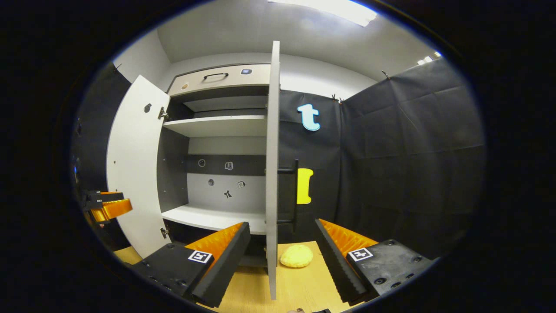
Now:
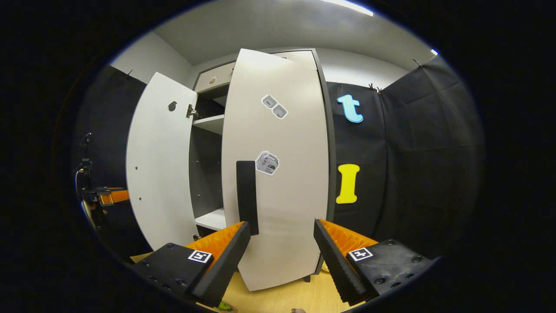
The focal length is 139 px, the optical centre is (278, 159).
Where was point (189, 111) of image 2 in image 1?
[161, 113]
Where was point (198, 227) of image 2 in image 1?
[164, 220]
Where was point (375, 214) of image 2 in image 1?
[331, 215]
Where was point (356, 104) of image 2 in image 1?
[315, 113]
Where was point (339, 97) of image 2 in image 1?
[299, 106]
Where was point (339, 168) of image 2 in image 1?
[298, 171]
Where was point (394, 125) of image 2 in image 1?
[350, 134]
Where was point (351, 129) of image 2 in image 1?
[307, 136]
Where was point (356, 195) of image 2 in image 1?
[310, 197]
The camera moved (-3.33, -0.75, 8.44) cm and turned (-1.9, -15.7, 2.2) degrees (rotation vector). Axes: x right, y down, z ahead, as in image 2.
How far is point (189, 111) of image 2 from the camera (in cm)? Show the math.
In image 1: (161, 113)
Lens distortion: too large to triangulate
Estimated depth ≈ 43.5 cm
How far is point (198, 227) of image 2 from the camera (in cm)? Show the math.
In image 1: (164, 220)
Lens distortion: too large to triangulate
Estimated depth ≈ 45.6 cm
